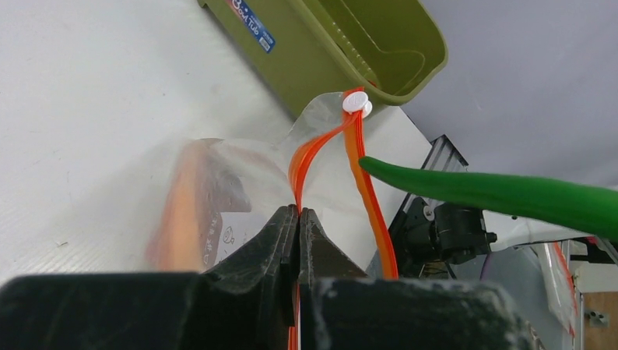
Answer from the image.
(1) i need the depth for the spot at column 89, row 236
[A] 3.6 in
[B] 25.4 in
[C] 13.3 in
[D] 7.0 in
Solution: [C] 13.3 in
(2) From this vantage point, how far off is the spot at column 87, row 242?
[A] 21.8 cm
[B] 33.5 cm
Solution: [B] 33.5 cm
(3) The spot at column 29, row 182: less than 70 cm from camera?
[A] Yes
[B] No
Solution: [A] Yes
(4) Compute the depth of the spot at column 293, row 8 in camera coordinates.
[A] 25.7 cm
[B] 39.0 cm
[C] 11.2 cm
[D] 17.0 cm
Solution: [B] 39.0 cm
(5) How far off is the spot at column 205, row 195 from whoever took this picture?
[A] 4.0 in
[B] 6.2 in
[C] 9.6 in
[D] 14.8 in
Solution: [D] 14.8 in
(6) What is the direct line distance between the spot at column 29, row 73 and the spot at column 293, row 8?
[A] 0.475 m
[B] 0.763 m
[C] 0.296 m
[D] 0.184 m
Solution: [C] 0.296 m
